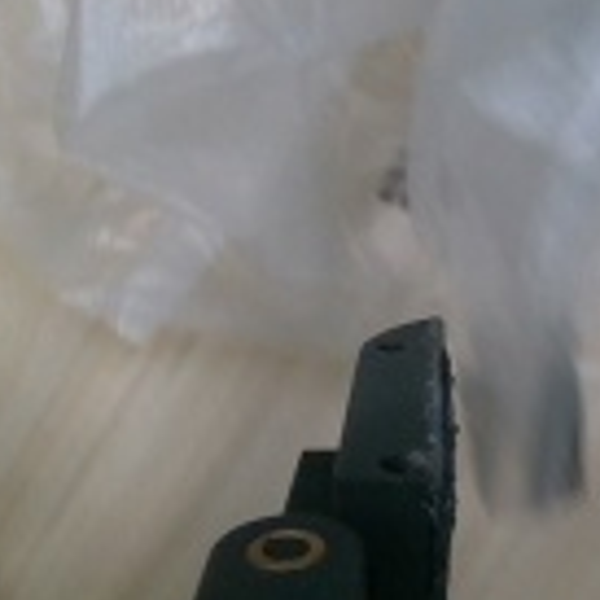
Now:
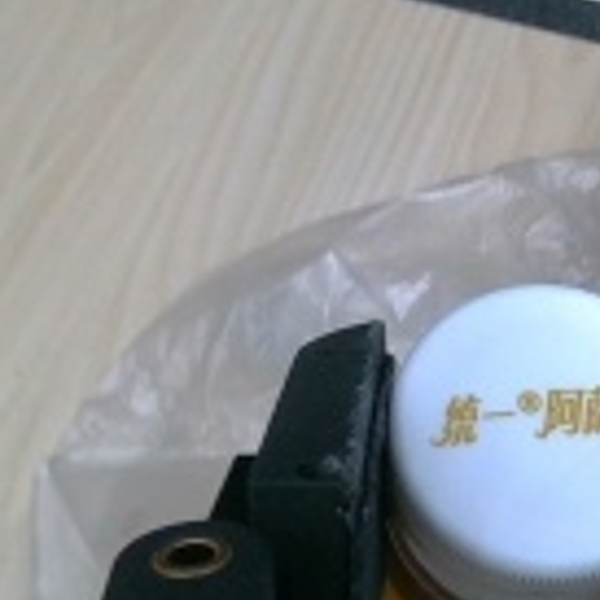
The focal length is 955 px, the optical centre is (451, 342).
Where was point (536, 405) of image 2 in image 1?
moved
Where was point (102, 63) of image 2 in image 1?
out of view
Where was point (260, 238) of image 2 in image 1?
out of view
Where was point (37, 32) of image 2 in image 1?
out of view
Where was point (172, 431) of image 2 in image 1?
out of view
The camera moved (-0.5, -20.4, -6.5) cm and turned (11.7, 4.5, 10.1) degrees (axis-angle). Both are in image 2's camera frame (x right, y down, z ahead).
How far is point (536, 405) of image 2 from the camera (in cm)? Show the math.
Match in image 1: it moved, so can't triangulate
Depth by eye ≈ 8.9 cm
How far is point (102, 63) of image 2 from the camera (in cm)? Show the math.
Match in image 1: out of view, so can't triangulate
Depth by eye ≈ 39.4 cm
